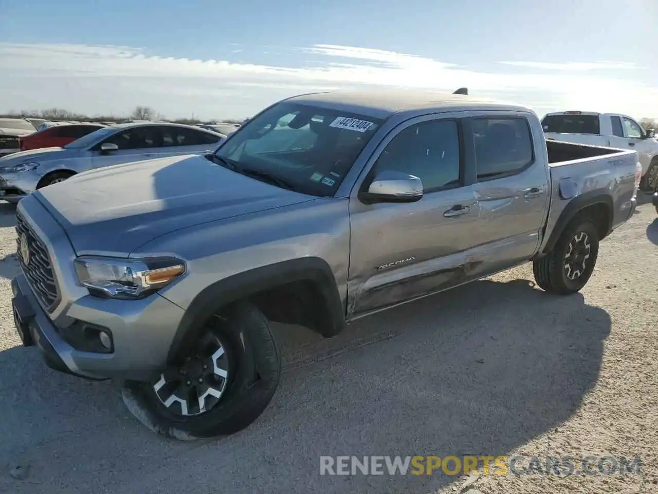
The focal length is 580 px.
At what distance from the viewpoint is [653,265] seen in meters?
7.00

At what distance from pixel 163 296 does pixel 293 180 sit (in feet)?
4.24

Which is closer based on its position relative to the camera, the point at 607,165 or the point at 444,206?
the point at 444,206

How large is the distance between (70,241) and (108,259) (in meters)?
0.28

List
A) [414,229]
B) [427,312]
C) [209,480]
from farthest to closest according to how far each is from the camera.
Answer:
1. [427,312]
2. [414,229]
3. [209,480]

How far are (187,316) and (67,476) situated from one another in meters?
0.99

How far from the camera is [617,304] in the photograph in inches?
222

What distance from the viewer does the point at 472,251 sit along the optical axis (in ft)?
14.6

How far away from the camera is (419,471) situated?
3070 millimetres

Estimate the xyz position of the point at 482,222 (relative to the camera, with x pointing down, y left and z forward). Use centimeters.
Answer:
(-19, -118, 442)

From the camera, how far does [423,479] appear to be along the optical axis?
3008 millimetres

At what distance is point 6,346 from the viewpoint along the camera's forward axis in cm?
411

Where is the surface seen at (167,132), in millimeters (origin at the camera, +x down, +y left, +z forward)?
(-2000, 2827, 10070)

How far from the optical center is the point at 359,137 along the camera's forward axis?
388 cm

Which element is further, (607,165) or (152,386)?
(607,165)

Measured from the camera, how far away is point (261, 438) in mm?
3268

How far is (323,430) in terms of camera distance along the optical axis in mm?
3365

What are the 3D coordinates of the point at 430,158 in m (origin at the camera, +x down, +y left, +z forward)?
(-0.64, -0.73, 4.13)

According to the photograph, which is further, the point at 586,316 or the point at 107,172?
the point at 586,316

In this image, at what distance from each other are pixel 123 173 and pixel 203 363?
65.5 inches

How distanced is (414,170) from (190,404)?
212 centimetres

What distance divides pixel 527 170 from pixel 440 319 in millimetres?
1466

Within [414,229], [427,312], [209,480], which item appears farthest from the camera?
[427,312]
